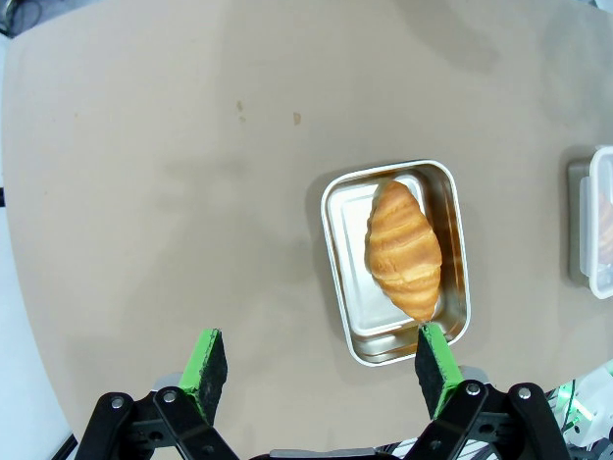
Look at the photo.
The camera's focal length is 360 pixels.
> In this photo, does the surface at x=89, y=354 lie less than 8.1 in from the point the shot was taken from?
no
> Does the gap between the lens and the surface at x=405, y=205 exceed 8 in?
yes
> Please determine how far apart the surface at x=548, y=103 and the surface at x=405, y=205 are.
about 10.1 in
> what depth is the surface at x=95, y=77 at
about 12.7 in
